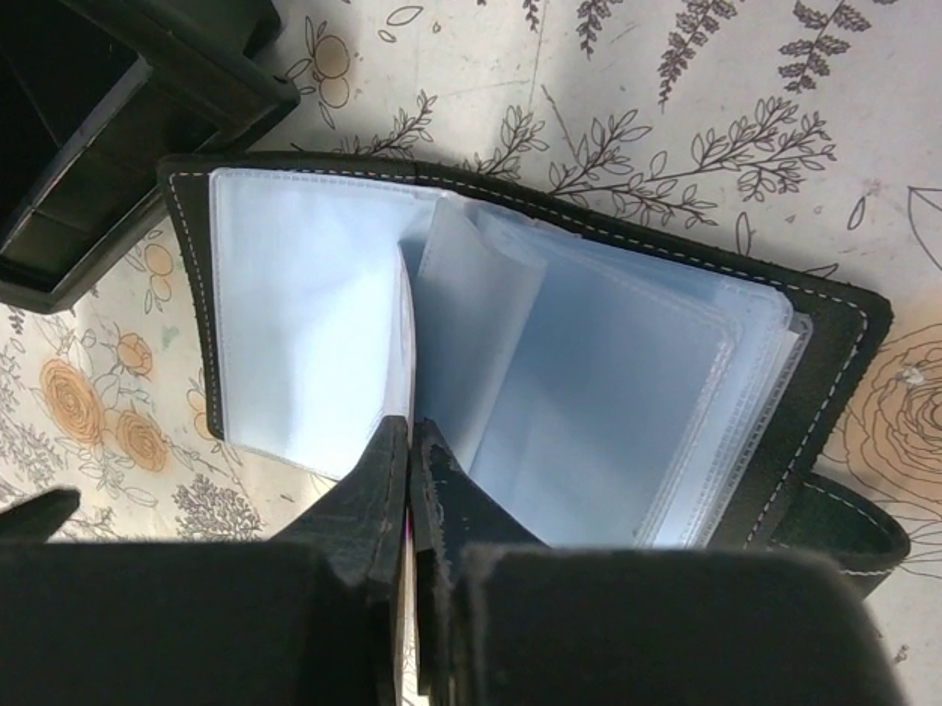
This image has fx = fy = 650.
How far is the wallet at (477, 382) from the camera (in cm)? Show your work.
True size ≈ 16.8 cm
Opposite edges: (209, 403), (875, 351)
Size in the image = √((875 - 209)² + (403 - 351)²) = 668 px
Distance from the camera = focal length × true size / size in the image = 650 × 16.8 / 668 = 16.3 cm
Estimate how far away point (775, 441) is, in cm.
13.5
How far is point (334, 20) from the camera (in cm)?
15.3
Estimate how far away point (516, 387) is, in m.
0.156
